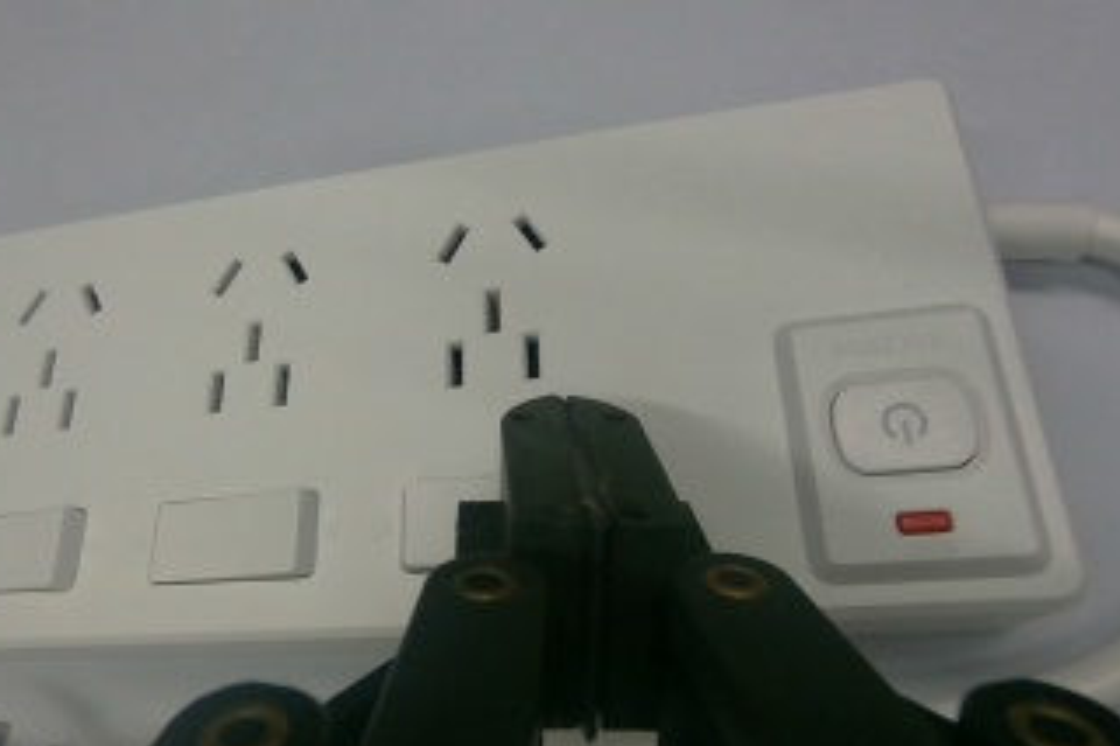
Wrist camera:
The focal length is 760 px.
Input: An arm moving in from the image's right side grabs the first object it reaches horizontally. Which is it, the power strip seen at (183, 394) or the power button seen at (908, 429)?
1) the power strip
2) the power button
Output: 2
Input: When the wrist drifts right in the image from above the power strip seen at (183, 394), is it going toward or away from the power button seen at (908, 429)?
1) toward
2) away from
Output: 1
